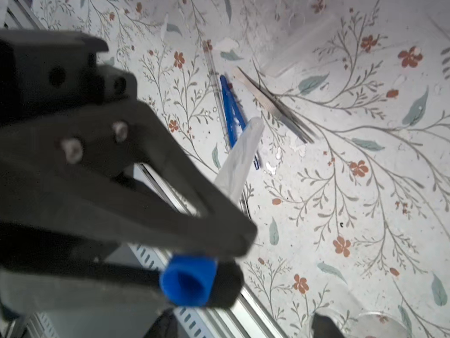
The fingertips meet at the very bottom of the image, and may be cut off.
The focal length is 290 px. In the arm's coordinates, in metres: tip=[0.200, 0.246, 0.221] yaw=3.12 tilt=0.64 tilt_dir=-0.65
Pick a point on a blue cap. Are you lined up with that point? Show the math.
Blue cap: pixel (189, 280)
Spot straight below the gripper: (355, 201)
Gap right in the picture ≈ -0.012 m
Gap up in the picture ≈ 0.018 m (measured parallel to the ground, though from here the point appears below the landing spot)
Picture right, in the arm's axes = (cos(yaw), sin(yaw)) = (cos(3.12), sin(3.12)) = (-1.000, 0.022)
Picture up, in the arm's axes = (-sin(yaw), cos(yaw)) = (-0.022, -1.000)
Move = gap right × picture right + gap up × picture up = -0.012 × (-1.000, 0.022) + 0.018 × (-0.022, -1.000) = (0.012, -0.018) m
Target = tip + move = (0.200, 0.246) + (0.012, -0.018) = (0.212, 0.228) m
Length of the move = √(0.012² + (-0.018)²) = 0.022 m
Lined up (within 0.02 m)? 0.022 ≥ 0.02, so no
